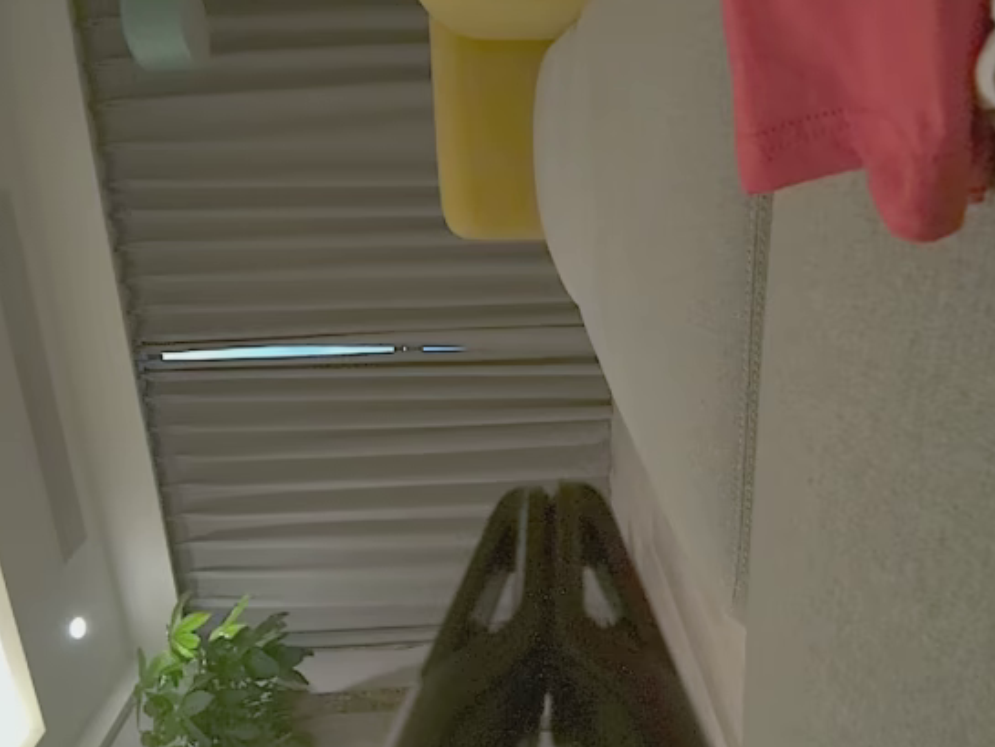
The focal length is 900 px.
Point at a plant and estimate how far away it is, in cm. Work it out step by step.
Pixel: (219, 685)
Edge pixels: (138, 720), (295, 705)
Span in pixels = √((295 − 138)² + (720 − 705)²) = 158 px
Actual span ≈ 57.9 cm
Depth = focal length × actual span / span in pixels = 900 × 57.9 / 158 = 329.8 cm
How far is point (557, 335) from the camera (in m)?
3.83
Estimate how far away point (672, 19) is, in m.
0.65
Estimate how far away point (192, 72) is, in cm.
340.6
